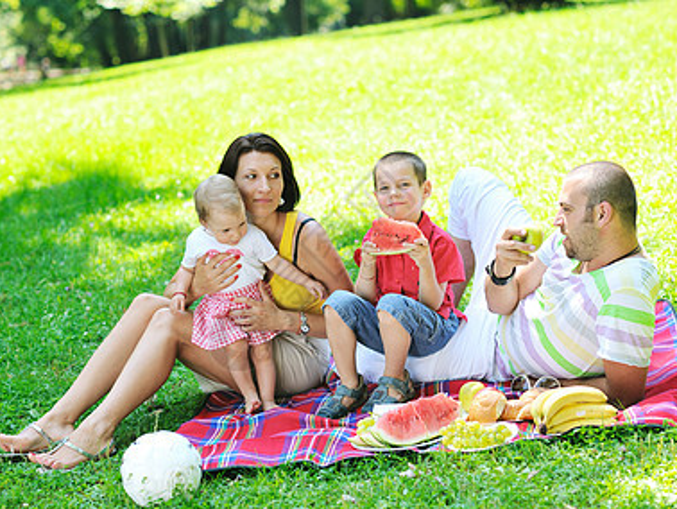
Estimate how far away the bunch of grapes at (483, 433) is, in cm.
373.0
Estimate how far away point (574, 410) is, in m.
3.672
